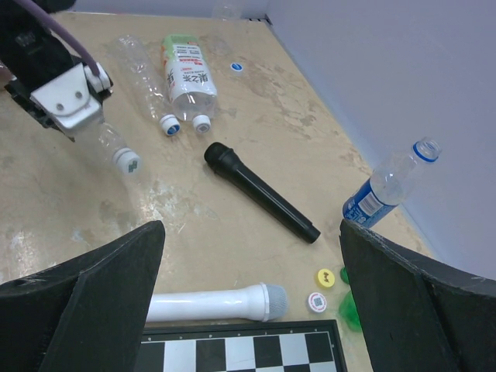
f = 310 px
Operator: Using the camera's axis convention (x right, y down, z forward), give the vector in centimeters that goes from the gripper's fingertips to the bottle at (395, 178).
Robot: [18.2, -3.3, 23.8]
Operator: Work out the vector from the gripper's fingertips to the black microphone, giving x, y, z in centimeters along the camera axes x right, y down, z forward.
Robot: [-5.2, -7.0, 34.7]
